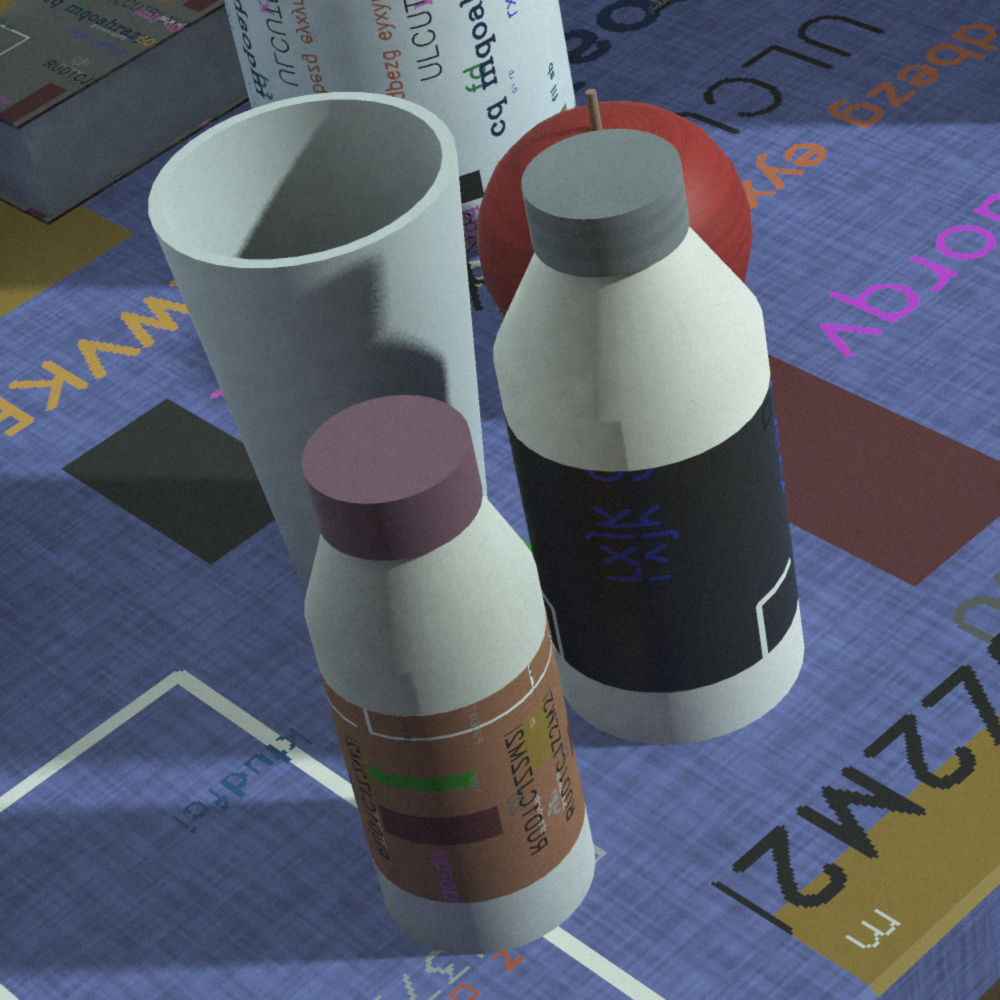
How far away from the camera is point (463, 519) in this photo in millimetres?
474

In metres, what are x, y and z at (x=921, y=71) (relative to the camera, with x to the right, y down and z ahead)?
(0.116, -0.117, 0.747)

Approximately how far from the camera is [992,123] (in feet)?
2.37

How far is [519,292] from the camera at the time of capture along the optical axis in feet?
1.72

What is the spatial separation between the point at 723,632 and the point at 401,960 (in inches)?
3.59

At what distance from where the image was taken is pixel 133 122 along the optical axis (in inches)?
30.25

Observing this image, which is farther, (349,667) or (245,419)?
(245,419)

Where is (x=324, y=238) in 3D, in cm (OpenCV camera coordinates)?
(-3.9, -5.8, 60.5)

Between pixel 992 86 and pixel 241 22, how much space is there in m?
0.20

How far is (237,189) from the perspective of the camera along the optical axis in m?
0.59

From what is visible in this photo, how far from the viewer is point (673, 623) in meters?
0.54

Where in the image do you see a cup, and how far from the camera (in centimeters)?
[329, 302], 54.6 centimeters

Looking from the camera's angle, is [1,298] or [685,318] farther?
[1,298]

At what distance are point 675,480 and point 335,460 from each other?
0.250 ft

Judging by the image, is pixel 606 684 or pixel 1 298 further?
pixel 1 298

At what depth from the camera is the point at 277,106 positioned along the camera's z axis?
23.11 inches

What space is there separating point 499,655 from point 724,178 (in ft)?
0.63

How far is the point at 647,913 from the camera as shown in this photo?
0.53 meters
